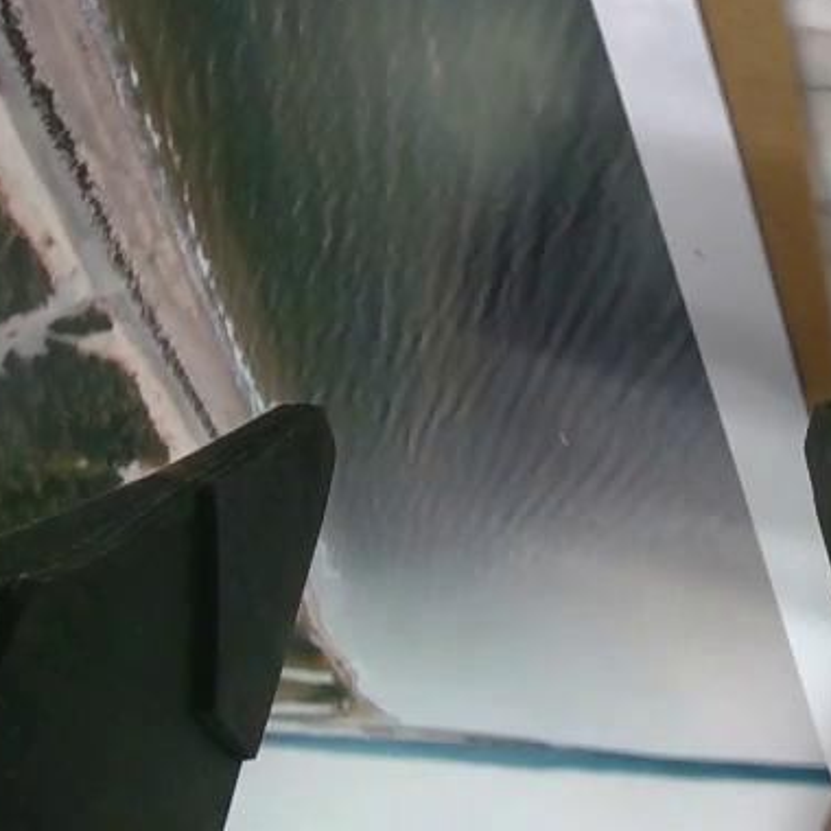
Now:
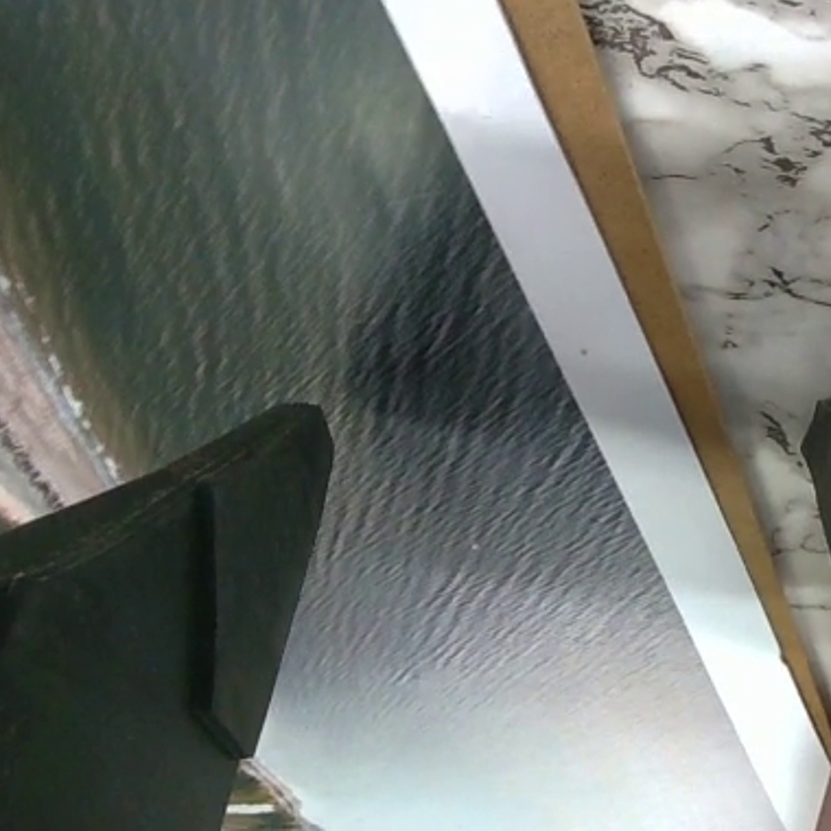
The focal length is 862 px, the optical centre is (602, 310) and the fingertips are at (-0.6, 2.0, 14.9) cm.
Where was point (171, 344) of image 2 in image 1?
[303, 212]
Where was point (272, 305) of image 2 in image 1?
[404, 182]
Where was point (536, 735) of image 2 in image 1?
[599, 630]
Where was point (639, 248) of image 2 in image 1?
[780, 159]
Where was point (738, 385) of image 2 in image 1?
out of view
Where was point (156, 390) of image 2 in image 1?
[282, 256]
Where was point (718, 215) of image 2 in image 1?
out of view
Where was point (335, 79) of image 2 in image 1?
out of view
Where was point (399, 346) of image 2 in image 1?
[520, 231]
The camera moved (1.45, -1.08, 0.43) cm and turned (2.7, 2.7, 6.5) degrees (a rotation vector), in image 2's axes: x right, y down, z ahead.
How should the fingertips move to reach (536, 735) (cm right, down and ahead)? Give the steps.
Match in image 1: (599, 630)
Lens distortion: small
With the camera's turn undone = (599, 630) rotated by (-2.7, -2.7, -6.5) degrees = (597, 678)
Shift in x = 597 − 536 = 61 px
Pixels from centre = 597 − 602 = -5 px
Depth = (focal length × move right − pixels from centre × move ahead) ÷ shift = (862 × 1.45 − (-5) × 0.43) ÷ 61 = (1249.9 − (-2.15)) ÷ 61 = 1252.05 ÷ 61 = 20.5 cm
Right of the camera = (x − centre x) × depth ÷ focal length = (536 − 602) × 20.5 ÷ 862 = -1.6 cm
Down from the camera = (y − centre y) × depth ÷ focal length = (735 − 310) × 20.5 ÷ 862 = 10.1 cm
From the fingertips = (right, down, depth) − fingertips = (-1.6, 10.1, 20.5) − (-0.6, 2.0, 14.9) = (-1.0, 8.1, 5.6) cm
Between the fingers? no
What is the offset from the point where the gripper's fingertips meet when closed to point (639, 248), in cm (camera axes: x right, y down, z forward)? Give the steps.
Match in image 1: (780, 159)
Lens distortion: small
With the camera's turn undone = (780, 159) rotated by (-2.7, -2.7, -6.5) degrees = (721, 185)
Shift in x = 721 − 639 = 82 px
Pixels from centre = 721 − 602 = 119 px
Depth = (focal length × move right − pixels from centre × move ahead) ÷ shift = (862 × 1.45 − 119 × 0.43) ÷ 82 = (1249.9 − 51.17) ÷ 82 = 1198.73 ÷ 82 = 14.6 cm
Right of the camera = (x − centre x) × depth ÷ focal length = (639 − 602) × 14.6 ÷ 862 = 0.6 cm
Down from the camera = (y − centre y) × depth ÷ focal length = (248 − 310) × 14.6 ÷ 862 = -1.1 cm
From the fingertips = (right, down, depth) − fingertips = (0.6, -1.1, 14.6) − (-0.6, 2.0, 14.9) = (1.2, -3.1, -0.3) cm
Between the fingers? no
